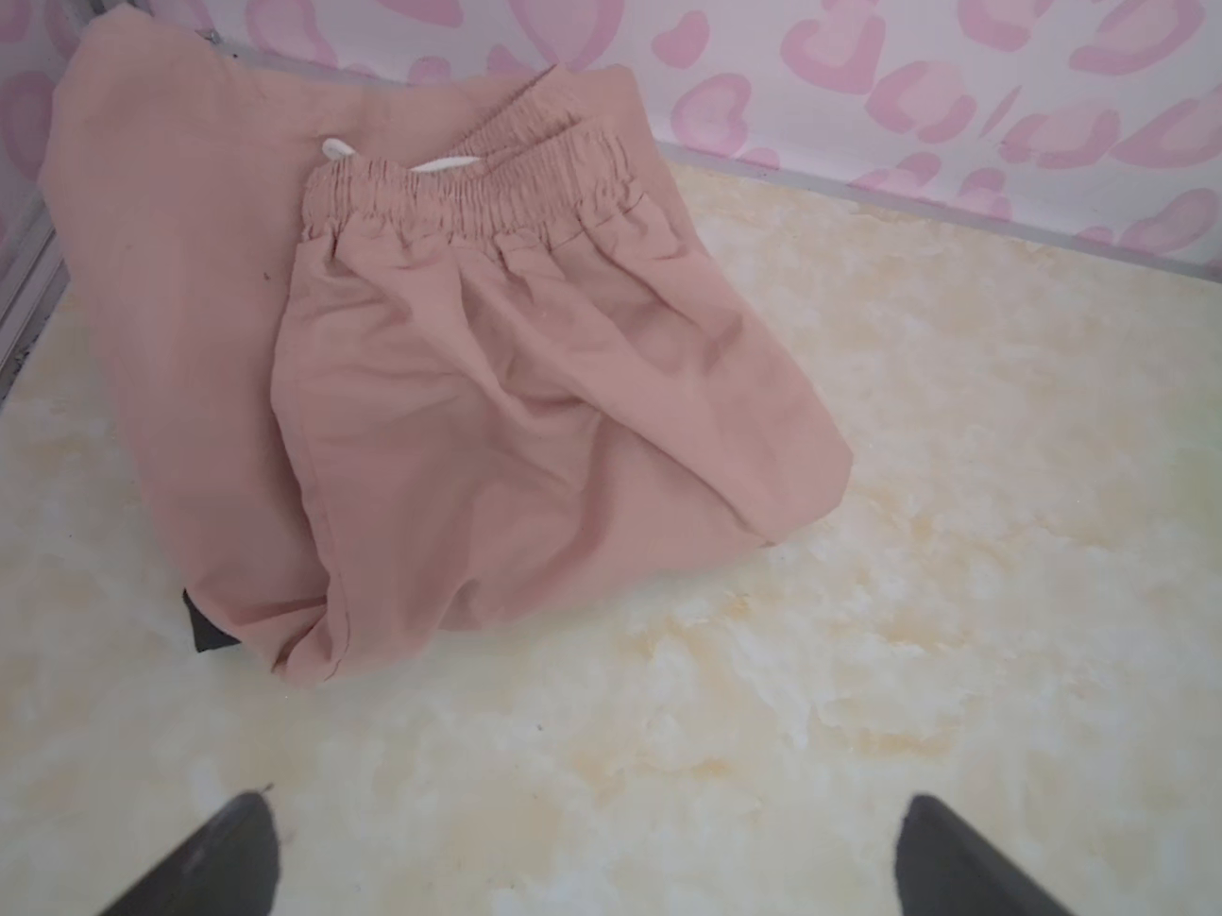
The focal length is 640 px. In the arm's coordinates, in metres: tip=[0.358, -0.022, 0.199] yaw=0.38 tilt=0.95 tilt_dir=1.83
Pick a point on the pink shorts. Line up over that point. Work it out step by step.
Pink shorts: at (530, 420)
Where the gripper would land: (497, 824)
Error right in the image ~ 0.001 m
Error up in the image ~ 0.137 m
Image right, in the arm's axes = (cos(yaw), sin(yaw)) = (cos(0.38), sin(0.38)) = (0.929, 0.371)
Image up, in the arm's axes = (-sin(yaw), cos(yaw)) = (-0.371, 0.929)
Move = error right * image right + error up * image up = 0.001 * (0.929, 0.371) + 0.137 * (-0.371, 0.929) = (-0.050, 0.128) m
Goal = tip + move = (0.358, -0.022) + (-0.050, 0.128) = (0.308, 0.106) m
Distance to move = sqrt((-0.050)**2 + 0.128**2) = 0.137 m
Lined up already (within 0.02 m)? 0.137 >= 0.02, so no
